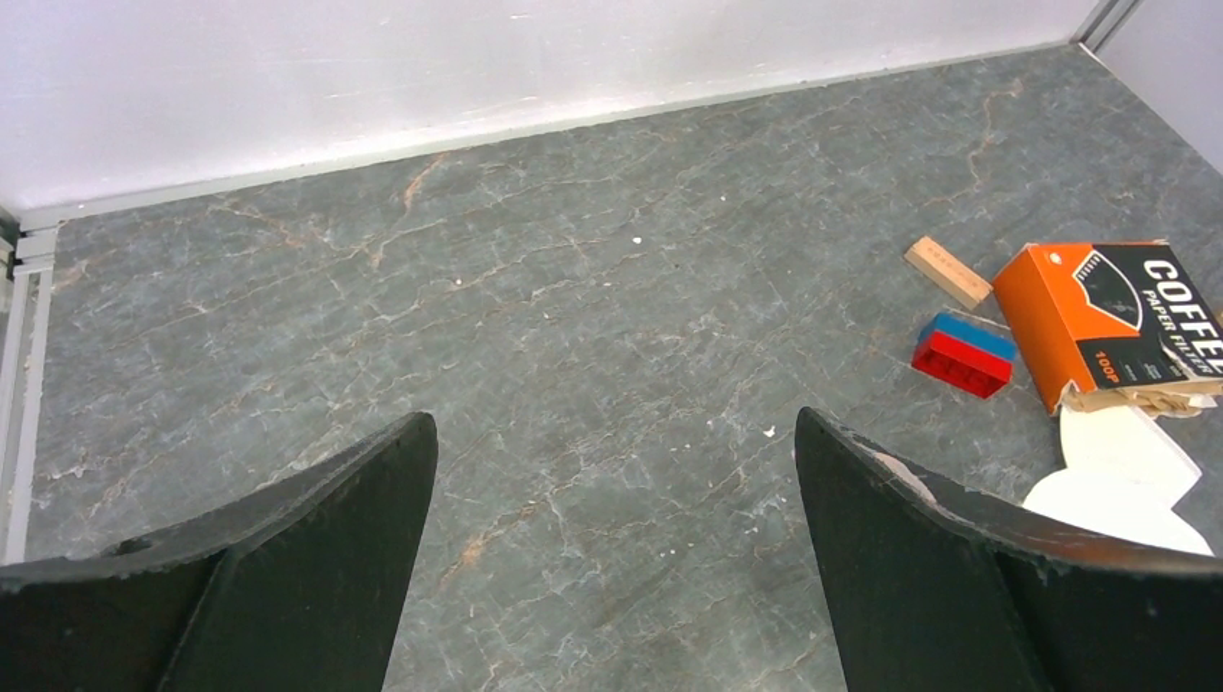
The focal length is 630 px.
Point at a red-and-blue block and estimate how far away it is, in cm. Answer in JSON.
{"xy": [965, 356], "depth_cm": 48.1}
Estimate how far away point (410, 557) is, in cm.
13.0
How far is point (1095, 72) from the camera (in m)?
0.729
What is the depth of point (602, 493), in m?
0.439
